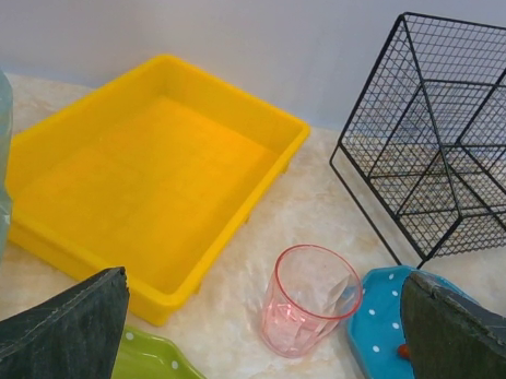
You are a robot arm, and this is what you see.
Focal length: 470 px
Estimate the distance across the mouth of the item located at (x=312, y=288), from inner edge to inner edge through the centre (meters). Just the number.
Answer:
0.075
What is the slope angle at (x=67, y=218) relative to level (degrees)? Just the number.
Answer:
1
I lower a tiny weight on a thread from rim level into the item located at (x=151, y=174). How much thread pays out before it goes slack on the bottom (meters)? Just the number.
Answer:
0.061
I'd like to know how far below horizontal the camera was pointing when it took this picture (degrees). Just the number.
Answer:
39
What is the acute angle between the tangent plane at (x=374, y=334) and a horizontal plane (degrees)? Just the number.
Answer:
2
